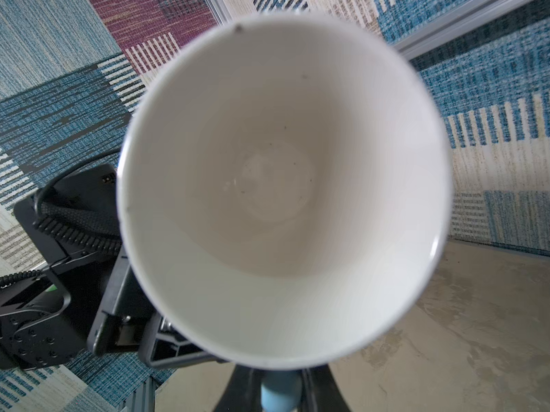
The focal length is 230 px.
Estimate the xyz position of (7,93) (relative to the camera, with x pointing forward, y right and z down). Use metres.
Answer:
(0.516, -0.580, -0.229)

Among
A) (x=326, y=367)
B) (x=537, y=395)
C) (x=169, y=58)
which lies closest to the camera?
(x=326, y=367)

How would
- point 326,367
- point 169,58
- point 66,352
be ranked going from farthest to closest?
point 169,58 > point 66,352 > point 326,367

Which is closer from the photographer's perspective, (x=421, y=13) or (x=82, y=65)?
(x=421, y=13)

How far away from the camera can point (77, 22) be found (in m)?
0.555

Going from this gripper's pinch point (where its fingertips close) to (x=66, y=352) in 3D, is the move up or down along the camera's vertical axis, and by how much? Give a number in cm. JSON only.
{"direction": "down", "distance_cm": 5.4}

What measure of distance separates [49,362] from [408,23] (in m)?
0.563

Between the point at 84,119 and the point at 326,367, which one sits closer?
the point at 326,367

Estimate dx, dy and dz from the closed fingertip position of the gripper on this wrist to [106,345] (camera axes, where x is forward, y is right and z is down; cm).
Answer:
(2.7, -8.8, 1.8)

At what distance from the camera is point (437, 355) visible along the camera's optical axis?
34.7 cm

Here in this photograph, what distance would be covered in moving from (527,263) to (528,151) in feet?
0.575

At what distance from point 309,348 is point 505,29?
1.433 feet

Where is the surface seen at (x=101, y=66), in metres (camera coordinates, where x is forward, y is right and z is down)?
(0.583, -0.428, -0.325)

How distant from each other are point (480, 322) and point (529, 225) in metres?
0.186

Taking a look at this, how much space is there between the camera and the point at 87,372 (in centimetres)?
62.4

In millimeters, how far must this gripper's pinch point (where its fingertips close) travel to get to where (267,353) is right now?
38

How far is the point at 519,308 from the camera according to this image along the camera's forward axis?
335 millimetres

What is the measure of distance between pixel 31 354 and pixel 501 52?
1.905 feet

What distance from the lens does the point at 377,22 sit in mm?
387

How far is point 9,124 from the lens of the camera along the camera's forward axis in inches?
20.53

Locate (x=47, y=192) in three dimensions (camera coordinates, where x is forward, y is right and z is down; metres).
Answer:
(0.159, -0.152, -0.009)

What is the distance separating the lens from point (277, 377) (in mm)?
64

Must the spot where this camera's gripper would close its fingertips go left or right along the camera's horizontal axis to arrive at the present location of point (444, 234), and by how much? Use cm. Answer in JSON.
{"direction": "right", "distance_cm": 3.8}

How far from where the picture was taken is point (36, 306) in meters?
0.181

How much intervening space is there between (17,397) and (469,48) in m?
1.115

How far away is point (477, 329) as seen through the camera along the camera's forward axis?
34.4 centimetres
